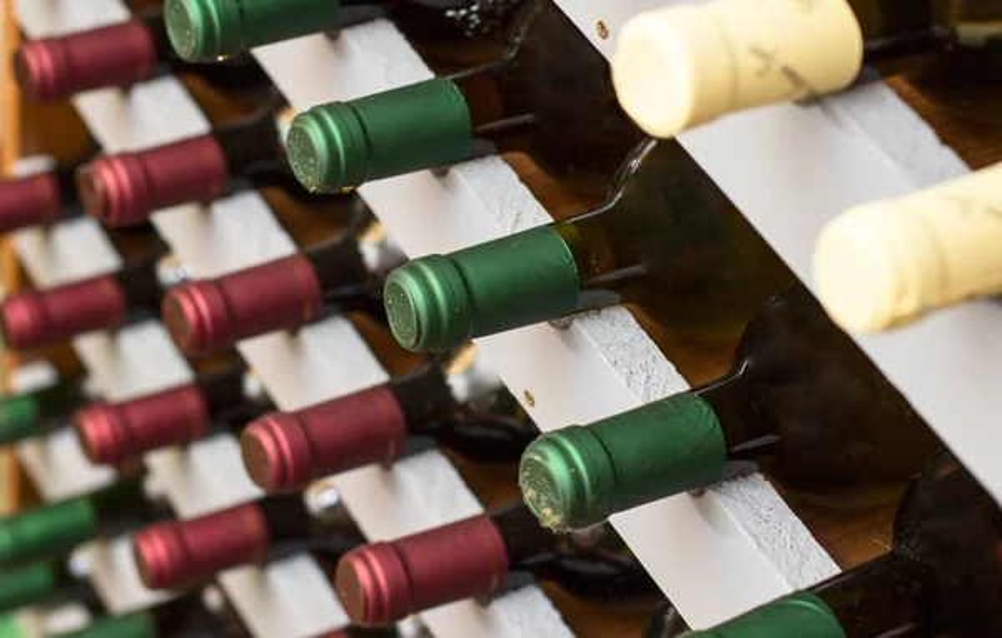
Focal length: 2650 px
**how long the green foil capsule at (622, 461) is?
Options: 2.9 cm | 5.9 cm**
5.9 cm

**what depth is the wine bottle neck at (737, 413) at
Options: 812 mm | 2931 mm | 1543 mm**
812 mm

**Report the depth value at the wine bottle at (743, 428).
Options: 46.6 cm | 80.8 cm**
80.8 cm

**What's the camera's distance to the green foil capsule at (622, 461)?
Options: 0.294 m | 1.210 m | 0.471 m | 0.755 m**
0.755 m

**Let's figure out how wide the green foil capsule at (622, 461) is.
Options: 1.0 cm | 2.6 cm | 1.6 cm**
2.6 cm

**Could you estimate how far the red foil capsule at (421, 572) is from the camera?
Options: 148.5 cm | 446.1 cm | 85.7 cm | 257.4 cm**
85.7 cm

